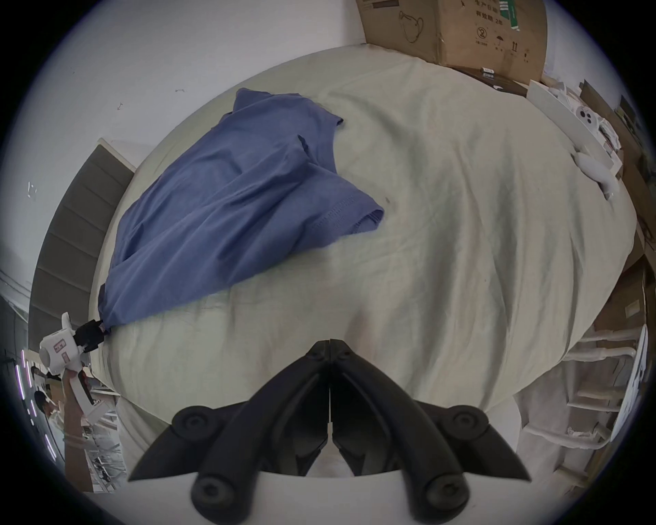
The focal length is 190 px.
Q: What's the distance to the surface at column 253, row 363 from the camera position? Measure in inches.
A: about 5.4 in
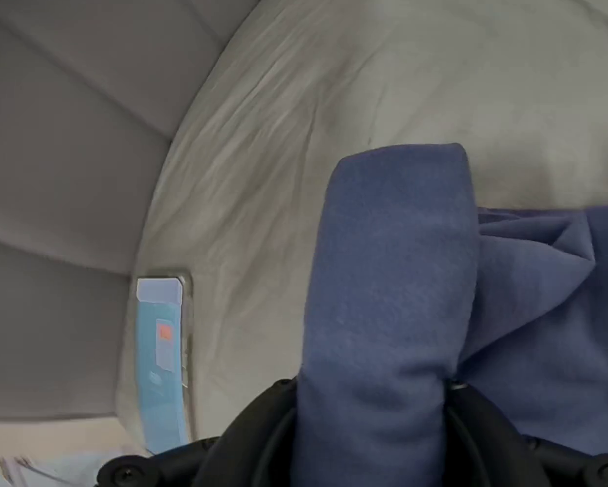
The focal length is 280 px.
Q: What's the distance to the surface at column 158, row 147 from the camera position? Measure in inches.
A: about 11.1 in
